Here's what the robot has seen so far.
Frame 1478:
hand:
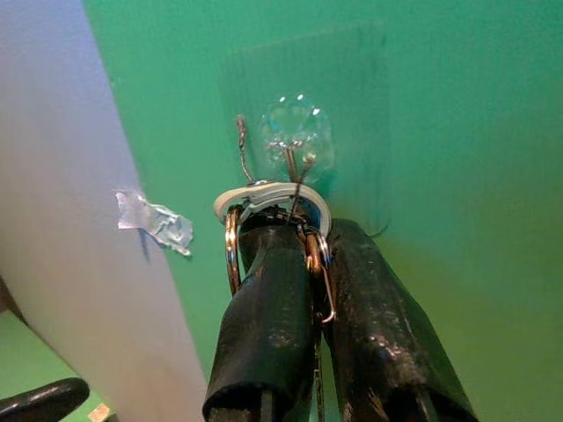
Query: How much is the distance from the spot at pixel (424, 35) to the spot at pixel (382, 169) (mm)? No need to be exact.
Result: roughly 32 mm
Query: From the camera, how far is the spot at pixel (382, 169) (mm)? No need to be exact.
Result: roughly 93 mm
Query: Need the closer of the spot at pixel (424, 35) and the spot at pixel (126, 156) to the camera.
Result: the spot at pixel (424, 35)
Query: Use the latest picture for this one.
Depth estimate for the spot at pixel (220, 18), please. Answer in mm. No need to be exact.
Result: roughly 103 mm
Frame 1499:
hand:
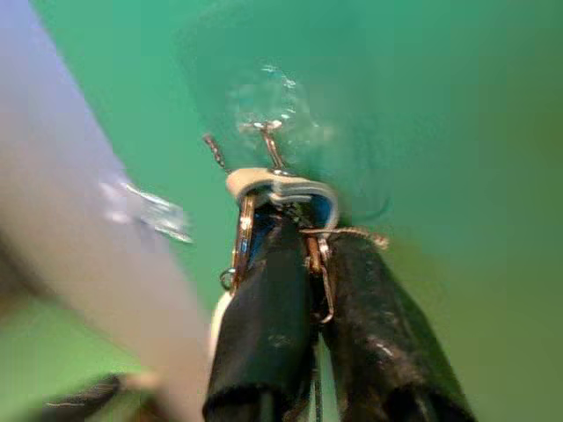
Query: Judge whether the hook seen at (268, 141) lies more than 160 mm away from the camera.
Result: no
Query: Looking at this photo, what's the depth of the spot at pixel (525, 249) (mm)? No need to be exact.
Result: roughly 77 mm
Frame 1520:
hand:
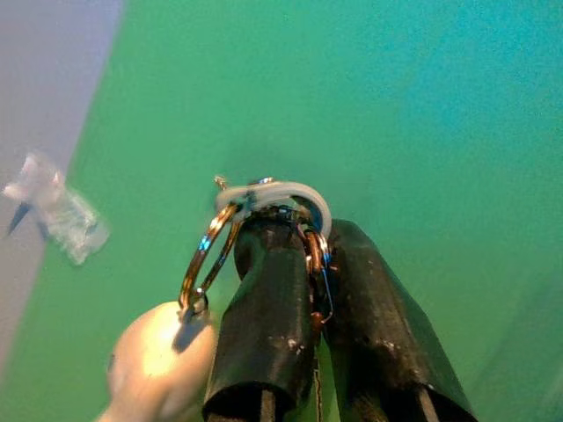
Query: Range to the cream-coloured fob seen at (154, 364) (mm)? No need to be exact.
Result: roughly 90 mm
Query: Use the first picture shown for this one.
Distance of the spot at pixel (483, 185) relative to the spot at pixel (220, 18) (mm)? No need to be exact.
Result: roughly 84 mm
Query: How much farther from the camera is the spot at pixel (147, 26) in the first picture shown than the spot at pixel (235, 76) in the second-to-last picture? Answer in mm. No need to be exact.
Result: 29 mm
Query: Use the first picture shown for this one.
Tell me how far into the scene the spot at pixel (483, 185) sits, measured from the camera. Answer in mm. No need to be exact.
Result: roughly 82 mm
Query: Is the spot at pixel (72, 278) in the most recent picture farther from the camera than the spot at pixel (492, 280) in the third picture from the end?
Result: yes
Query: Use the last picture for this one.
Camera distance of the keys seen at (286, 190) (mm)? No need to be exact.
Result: roughly 89 mm
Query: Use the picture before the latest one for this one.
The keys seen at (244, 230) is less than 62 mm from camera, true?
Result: no
